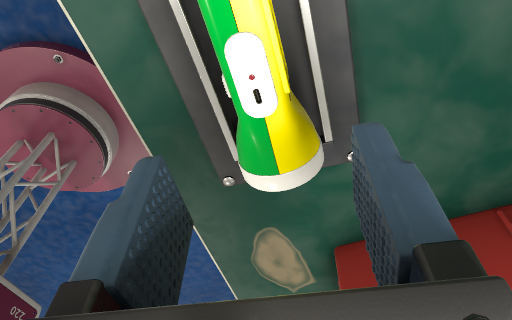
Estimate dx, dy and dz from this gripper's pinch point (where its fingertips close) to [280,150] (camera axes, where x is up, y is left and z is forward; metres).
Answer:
(0.013, -0.012, 0.074)

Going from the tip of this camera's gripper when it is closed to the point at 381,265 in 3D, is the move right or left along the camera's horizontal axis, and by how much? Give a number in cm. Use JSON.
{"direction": "right", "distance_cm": 3.1}

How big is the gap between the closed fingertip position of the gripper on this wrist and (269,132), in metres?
0.074

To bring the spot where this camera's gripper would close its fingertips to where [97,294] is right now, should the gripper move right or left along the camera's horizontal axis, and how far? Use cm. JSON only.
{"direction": "left", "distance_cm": 4.0}

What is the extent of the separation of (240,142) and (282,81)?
0.048 m

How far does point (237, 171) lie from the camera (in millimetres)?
286

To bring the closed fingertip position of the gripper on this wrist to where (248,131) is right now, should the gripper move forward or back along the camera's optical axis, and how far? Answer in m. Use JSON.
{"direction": "forward", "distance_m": 0.072}

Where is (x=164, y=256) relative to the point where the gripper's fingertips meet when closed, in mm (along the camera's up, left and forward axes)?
(-24, 33, -17)

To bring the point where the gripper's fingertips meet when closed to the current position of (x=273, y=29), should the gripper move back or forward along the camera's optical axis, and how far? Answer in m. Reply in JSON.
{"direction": "forward", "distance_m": 0.040}

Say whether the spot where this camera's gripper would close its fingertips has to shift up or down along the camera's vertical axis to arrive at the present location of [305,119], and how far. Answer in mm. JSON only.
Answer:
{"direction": "up", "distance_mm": 32}

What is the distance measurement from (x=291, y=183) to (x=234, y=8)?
0.106 m

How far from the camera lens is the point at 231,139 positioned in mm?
252

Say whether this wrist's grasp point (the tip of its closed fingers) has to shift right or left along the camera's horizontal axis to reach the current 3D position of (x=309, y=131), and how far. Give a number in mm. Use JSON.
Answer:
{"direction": "right", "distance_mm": 30}

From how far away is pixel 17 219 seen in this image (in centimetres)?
147.8

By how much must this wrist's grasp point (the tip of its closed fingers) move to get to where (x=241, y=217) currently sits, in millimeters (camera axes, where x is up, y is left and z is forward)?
(-48, 17, 203)

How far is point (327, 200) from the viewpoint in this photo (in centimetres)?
31.8

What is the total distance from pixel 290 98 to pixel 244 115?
0.028 metres

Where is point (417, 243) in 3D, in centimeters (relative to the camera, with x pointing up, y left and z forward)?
(-1.8, -3.5, 7.5)

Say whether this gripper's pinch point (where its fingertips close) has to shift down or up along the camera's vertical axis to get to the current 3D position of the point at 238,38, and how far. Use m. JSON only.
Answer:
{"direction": "up", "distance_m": 0.067}

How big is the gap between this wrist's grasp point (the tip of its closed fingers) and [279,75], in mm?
76
